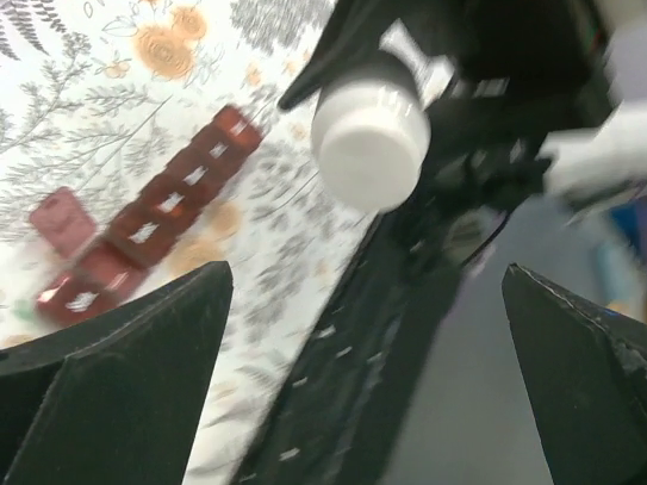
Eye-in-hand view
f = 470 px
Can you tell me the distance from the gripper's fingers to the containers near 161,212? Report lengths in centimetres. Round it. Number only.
22

